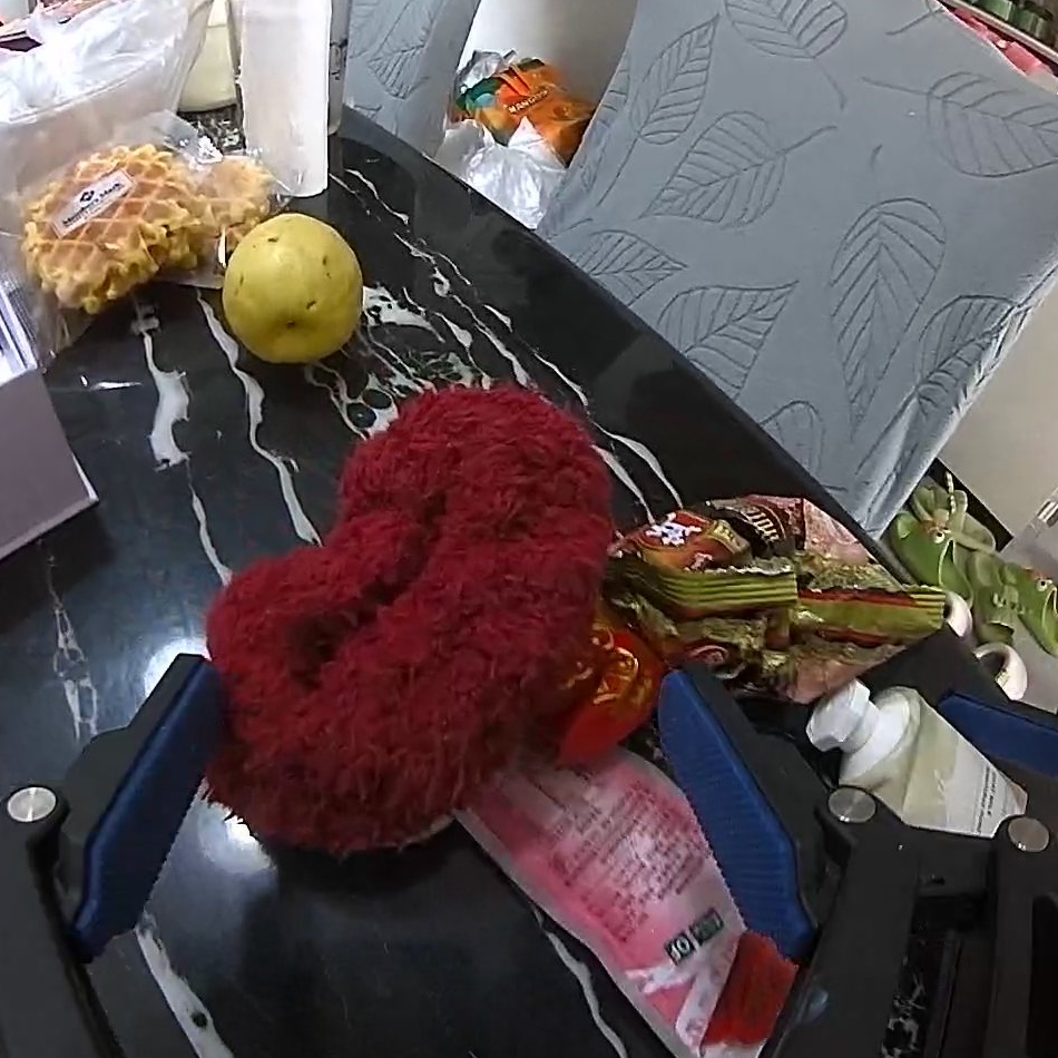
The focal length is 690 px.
Moving the pink packet over to the red fuzzy heart cushion seen at column 391, row 659 requires a horizontal shift in the frame to the left.
The answer for where the pink packet is vertically in the image relative to the red fuzzy heart cushion seen at column 391, row 659 is down.
